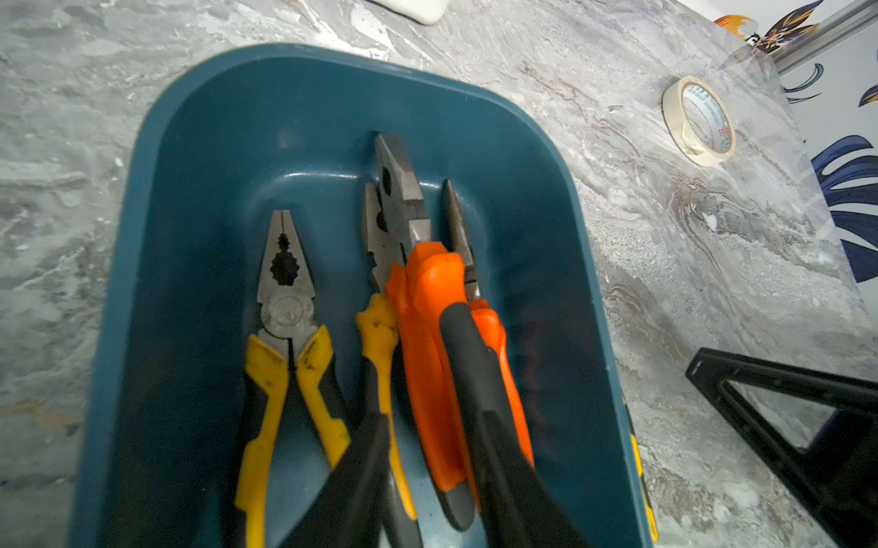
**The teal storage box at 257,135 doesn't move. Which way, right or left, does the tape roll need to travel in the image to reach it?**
left

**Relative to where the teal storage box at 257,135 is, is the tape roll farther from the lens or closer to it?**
farther

